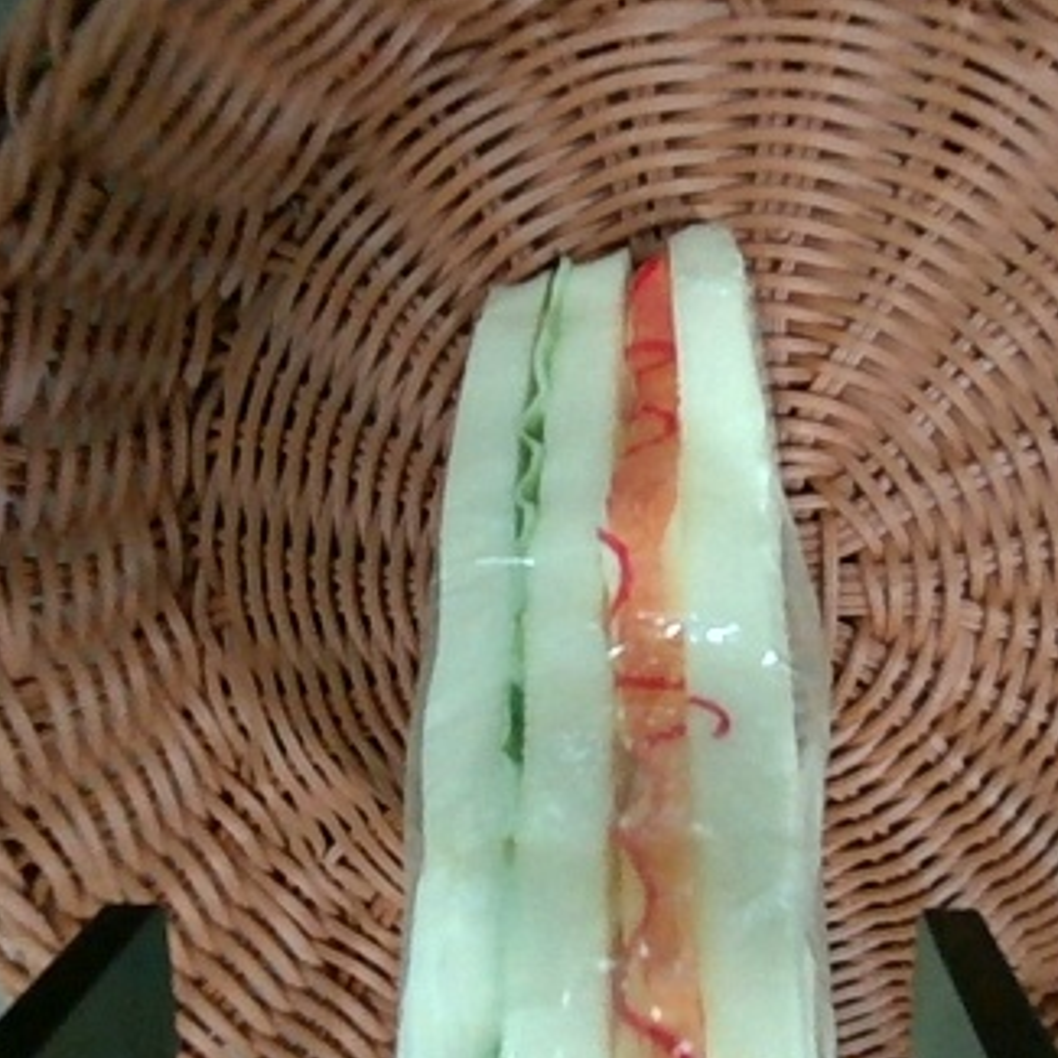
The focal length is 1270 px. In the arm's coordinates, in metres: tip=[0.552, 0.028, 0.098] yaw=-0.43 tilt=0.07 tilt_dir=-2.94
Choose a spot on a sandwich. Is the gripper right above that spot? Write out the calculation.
Sandwich: pixel (623, 799)
Where the gripper would land: (553, 925)
Offset right in the picture: about 0.010 m
Offset up in the picture: about 0.017 m
Picture right, in the arm's axes = (cos(yaw), sin(yaw)) = (cos(-0.43), sin(-0.43)) = (0.909, -0.417)
Picture up, in the arm's axes = (-sin(yaw), cos(yaw)) = (0.417, 0.909)
Move = offset right * picture right + offset up * picture up = 0.010 * (0.909, -0.417) + 0.017 * (0.417, 0.909) = (0.016, 0.011) m
Goal = tip + move = (0.552, 0.028) + (0.016, 0.011) = (0.568, 0.039) m
Length of the move = sqrt(0.016^2 + 0.011^2) = 0.019 m
Lined up (within 0.02 m)? 0.019 < 0.02, so yes
